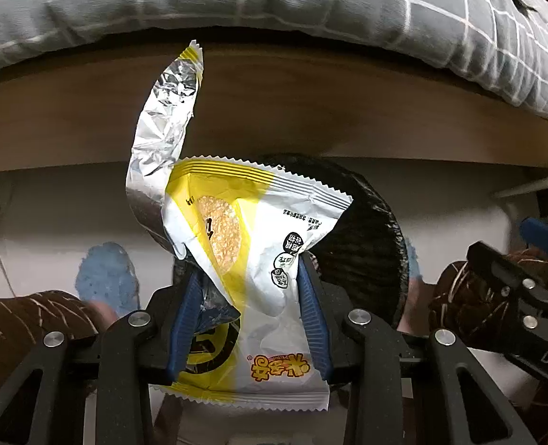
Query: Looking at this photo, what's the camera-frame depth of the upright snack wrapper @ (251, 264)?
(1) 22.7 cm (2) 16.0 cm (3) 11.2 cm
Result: 3
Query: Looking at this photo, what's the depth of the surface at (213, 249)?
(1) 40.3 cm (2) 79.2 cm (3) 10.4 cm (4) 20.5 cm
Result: 3
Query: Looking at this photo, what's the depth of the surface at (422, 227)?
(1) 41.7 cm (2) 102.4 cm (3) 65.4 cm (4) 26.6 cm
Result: 3
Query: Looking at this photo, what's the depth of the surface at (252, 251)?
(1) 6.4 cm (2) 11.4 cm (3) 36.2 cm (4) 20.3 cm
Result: 2
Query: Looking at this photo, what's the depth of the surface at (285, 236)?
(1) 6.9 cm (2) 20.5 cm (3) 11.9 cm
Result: 3
